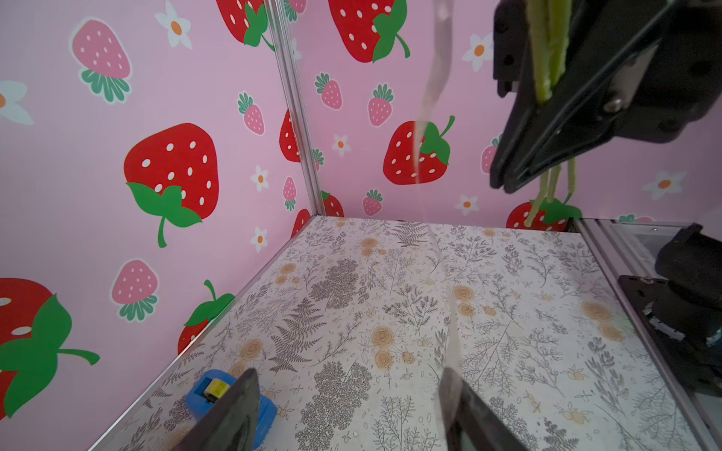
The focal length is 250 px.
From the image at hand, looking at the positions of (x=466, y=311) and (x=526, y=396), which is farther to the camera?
(x=466, y=311)

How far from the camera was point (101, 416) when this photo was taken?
1.159ft

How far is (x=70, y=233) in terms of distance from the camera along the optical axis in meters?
0.32

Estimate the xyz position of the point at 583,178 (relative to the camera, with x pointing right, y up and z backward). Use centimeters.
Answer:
(52.3, 11.8, -57.2)

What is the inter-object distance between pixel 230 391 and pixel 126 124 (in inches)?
18.65

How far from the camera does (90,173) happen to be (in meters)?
0.34

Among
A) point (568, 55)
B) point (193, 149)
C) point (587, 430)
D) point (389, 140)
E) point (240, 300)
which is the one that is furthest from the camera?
point (389, 140)

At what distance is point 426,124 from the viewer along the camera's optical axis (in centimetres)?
62.2

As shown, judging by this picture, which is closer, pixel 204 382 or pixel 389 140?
pixel 204 382

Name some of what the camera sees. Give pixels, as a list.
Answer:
- blue dispenser (211, 394)
- thin clear strip (433, 78)

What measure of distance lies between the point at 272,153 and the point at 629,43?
26.09 inches

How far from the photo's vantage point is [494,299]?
458 millimetres

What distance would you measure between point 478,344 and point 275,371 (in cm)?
32.6

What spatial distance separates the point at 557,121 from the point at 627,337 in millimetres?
457

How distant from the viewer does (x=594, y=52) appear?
9.7cm

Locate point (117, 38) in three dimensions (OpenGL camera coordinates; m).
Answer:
(-0.339, 0.265, -0.364)

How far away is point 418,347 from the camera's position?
0.41 meters

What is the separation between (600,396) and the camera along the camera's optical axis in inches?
12.50
